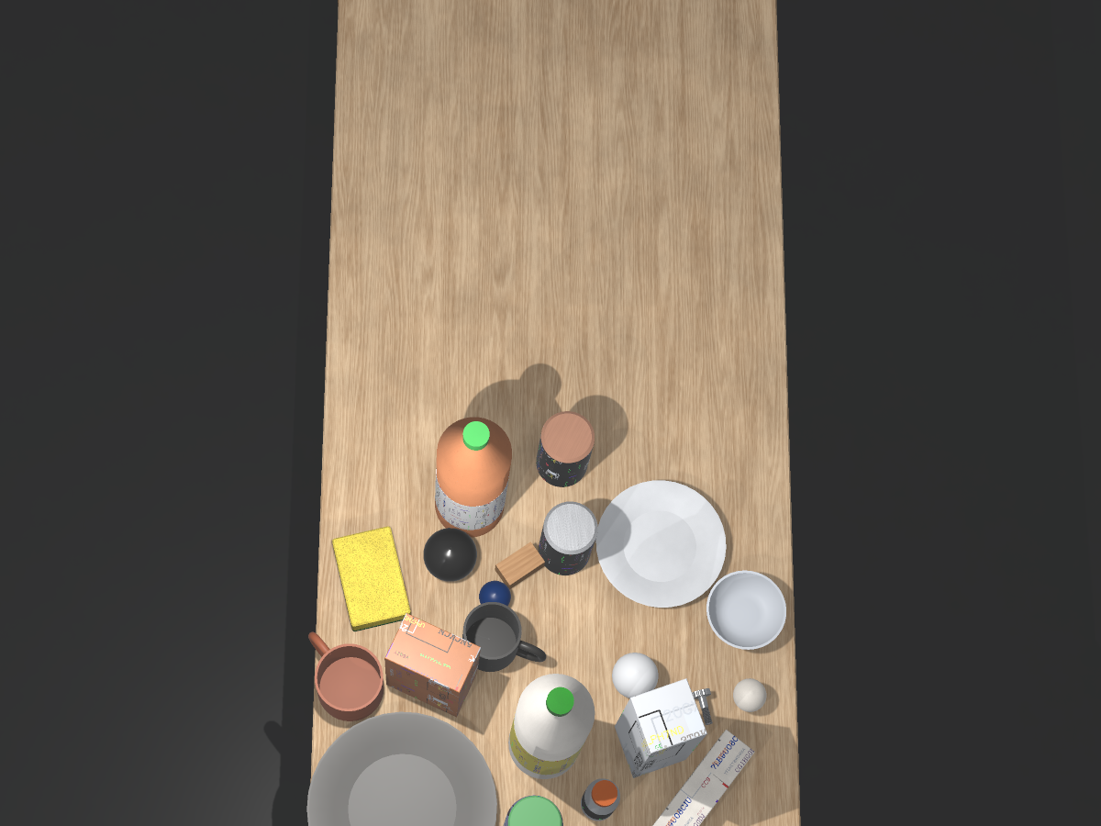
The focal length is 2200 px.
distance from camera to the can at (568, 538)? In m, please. 2.65m
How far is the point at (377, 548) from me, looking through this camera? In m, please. 2.72m
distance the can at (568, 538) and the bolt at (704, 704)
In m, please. 0.27m
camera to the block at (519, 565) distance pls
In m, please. 2.73m
